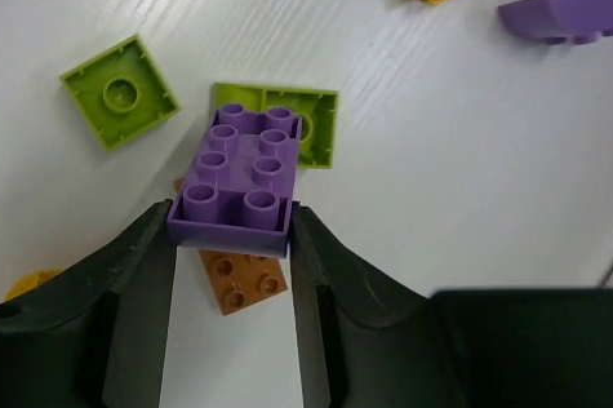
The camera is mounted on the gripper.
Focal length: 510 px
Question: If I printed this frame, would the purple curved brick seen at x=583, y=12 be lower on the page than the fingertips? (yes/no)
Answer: no

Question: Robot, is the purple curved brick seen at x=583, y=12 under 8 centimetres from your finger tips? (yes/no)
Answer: no

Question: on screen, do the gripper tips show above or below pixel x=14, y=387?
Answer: above

